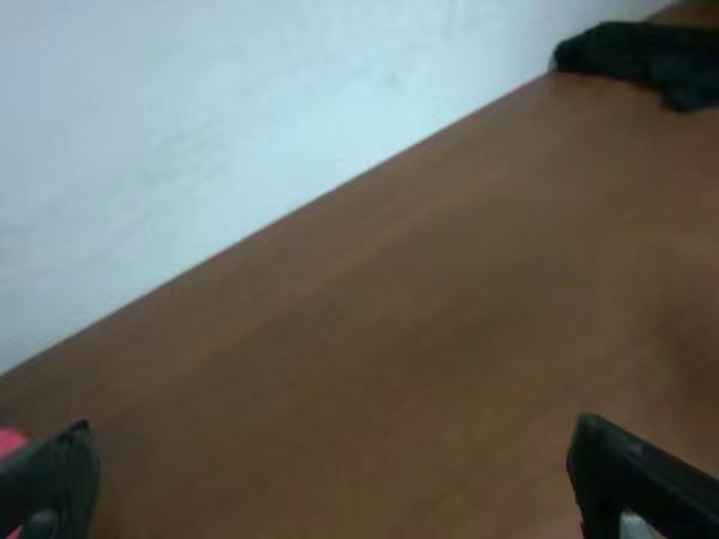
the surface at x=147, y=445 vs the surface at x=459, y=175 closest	the surface at x=147, y=445
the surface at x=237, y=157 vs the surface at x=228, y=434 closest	the surface at x=228, y=434
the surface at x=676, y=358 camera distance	35 centimetres
